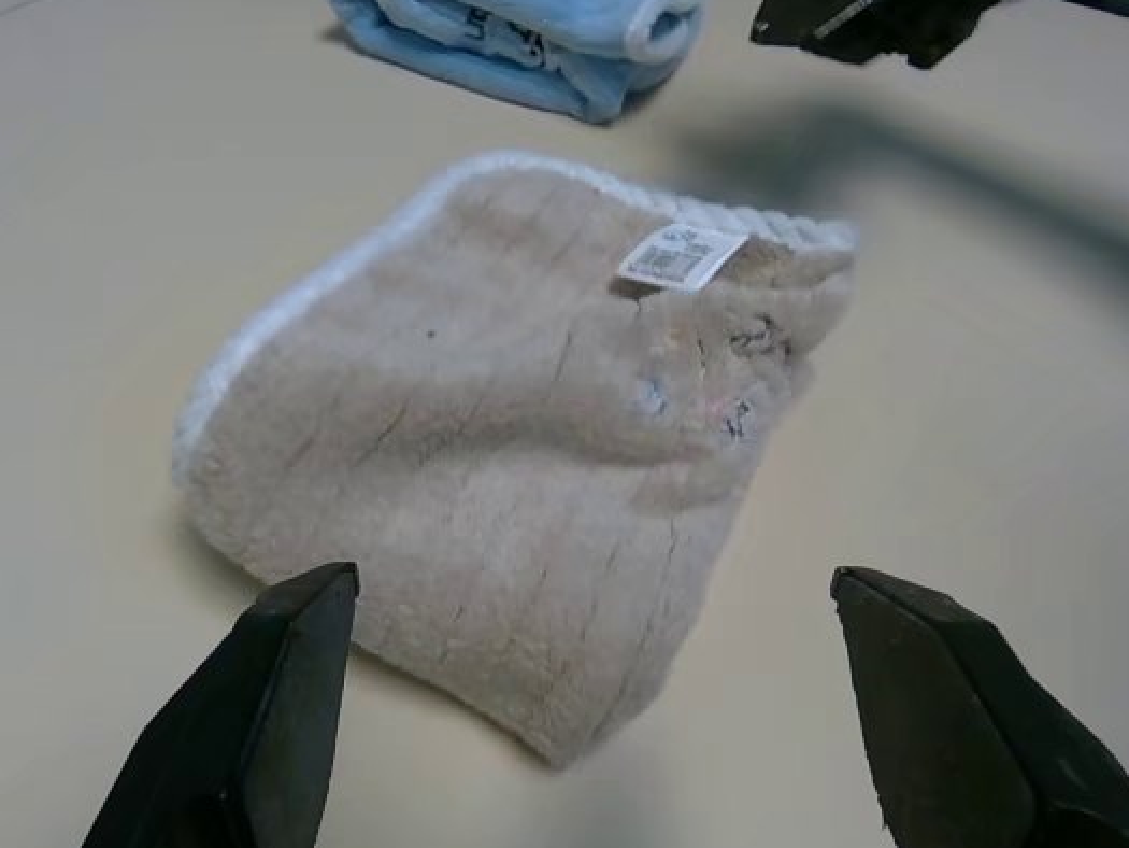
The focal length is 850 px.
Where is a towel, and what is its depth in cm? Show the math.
Pixel: (555, 48)
Opposite edges: (373, 53), (684, 53)
Span in the image = 684 - 373 = 311 px
Real span: about 14.9 cm
Depth = focal length * real span / span in the image = 850 * 14.9 / 311 = 40.7 cm
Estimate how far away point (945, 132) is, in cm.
42.8
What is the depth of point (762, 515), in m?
0.26
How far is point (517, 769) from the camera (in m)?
0.20
